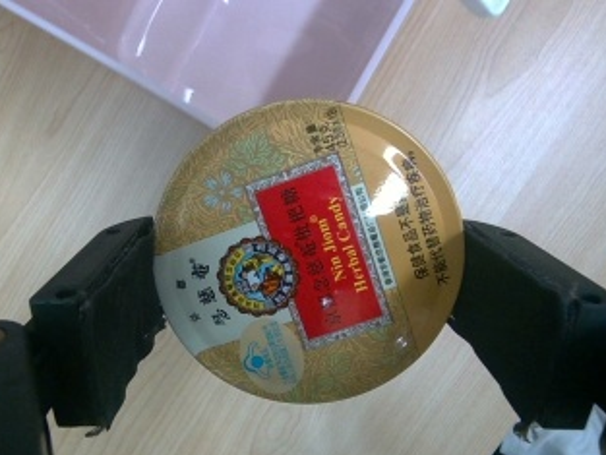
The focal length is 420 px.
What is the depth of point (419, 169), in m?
0.088
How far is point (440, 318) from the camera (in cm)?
9.4
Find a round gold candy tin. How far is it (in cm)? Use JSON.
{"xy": [308, 260], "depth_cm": 9.1}
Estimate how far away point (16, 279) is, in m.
0.286
